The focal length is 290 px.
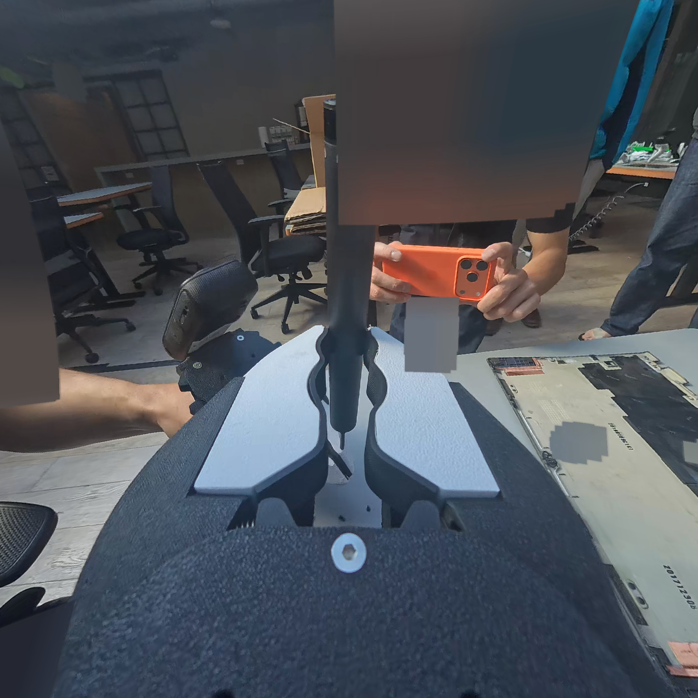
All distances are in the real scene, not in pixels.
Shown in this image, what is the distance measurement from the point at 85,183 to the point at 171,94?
1.88 m

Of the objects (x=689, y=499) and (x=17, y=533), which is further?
(x=17, y=533)

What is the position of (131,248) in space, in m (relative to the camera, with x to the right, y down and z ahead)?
(-2.015, -0.933, 2.707)

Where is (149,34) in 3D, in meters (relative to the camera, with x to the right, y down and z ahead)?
(-2.596, -4.092, 3.813)

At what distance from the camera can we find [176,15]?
3.61 metres

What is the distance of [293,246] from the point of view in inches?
77.28

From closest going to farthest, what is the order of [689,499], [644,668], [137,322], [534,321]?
[644,668], [689,499], [534,321], [137,322]

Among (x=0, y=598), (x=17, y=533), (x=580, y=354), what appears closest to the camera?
(x=17, y=533)

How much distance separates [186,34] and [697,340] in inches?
239.38

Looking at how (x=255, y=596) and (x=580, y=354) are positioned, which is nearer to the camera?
(x=255, y=596)

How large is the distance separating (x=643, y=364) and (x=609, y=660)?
0.49m

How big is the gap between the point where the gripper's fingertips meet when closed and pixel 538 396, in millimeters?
318

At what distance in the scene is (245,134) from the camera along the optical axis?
474.0 cm

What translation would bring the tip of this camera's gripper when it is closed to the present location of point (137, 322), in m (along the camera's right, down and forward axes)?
(-1.739, -0.211, 2.261)

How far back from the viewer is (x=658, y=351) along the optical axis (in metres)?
0.40

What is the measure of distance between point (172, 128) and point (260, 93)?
4.936 feet

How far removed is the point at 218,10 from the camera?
363.5cm

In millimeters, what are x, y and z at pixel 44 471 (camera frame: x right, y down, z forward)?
(-1322, 531, 1272)

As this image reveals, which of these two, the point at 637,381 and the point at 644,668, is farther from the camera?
the point at 637,381

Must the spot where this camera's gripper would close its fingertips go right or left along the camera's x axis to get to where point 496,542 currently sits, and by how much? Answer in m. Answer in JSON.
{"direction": "right", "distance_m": 0.028}

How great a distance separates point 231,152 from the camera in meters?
4.71

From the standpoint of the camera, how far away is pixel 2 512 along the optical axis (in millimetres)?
301

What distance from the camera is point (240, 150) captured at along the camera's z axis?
4.88 meters

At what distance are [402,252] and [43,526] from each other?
47.0cm

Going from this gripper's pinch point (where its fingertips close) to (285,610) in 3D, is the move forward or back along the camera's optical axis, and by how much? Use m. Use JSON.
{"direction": "back", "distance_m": 0.101}

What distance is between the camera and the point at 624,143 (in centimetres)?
123.0

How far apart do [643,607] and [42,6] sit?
20.149 feet
